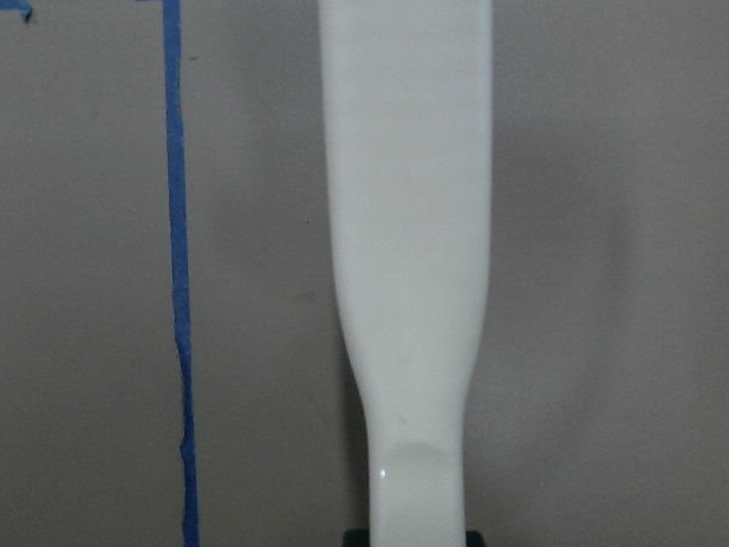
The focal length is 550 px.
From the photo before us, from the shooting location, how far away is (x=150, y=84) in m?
0.30

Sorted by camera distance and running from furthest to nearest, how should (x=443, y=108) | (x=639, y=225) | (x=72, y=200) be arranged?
(x=72, y=200) → (x=639, y=225) → (x=443, y=108)

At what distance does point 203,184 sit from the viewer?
1.008 feet

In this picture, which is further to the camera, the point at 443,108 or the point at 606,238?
the point at 606,238

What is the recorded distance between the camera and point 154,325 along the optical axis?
0.32 metres

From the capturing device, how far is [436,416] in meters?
0.13

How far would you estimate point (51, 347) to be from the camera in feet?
1.06

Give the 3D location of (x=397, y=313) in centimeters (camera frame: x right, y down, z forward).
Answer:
(0.8, 1.0, 13.2)

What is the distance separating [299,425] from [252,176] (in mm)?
144

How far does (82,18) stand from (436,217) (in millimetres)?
281

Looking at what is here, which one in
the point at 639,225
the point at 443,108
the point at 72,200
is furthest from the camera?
the point at 72,200

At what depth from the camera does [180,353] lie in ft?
1.04

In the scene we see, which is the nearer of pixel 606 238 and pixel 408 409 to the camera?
pixel 408 409

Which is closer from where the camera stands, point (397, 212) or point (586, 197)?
point (397, 212)

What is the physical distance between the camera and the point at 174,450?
1.054ft

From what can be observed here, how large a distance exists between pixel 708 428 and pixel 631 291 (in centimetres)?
8.6

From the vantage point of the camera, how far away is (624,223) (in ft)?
0.95

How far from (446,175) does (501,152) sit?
0.18 meters

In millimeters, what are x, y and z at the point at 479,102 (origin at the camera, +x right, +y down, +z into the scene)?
(27, -40, 127)

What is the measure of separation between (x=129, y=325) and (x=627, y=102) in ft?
0.99

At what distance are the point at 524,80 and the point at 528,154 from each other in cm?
3.8

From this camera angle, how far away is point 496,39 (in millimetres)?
288

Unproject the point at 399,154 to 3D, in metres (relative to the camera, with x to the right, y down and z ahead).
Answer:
(0.008, -0.028, 0.128)
